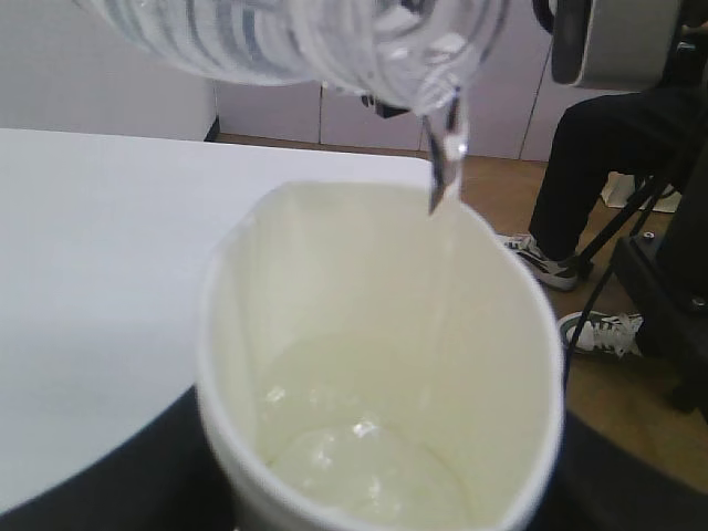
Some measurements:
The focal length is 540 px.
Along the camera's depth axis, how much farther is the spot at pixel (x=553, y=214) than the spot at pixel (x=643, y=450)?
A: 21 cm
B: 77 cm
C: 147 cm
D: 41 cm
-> A
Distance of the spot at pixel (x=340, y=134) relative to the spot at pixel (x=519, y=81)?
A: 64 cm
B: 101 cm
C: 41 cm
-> A
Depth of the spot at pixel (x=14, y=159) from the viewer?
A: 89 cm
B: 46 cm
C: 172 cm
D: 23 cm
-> B
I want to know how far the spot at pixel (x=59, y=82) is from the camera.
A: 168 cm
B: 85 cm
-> B
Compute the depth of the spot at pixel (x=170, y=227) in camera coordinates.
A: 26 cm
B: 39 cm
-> B
